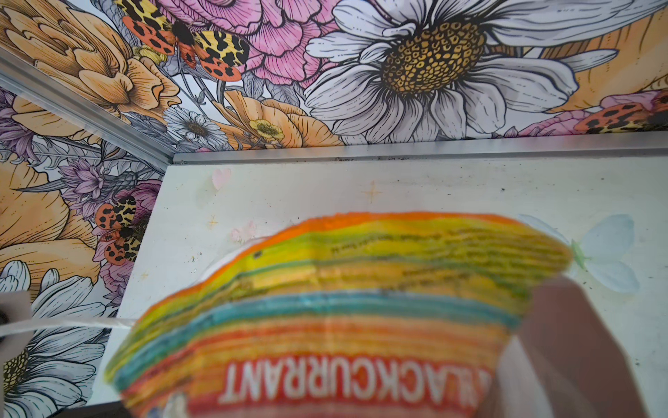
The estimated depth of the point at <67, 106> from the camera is 44 centimetres.
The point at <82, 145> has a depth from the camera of 48 centimetres.
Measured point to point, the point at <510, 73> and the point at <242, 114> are 38 centimetres apart.
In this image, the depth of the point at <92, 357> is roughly 52 centimetres.
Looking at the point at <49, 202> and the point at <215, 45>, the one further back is the point at <49, 202>.
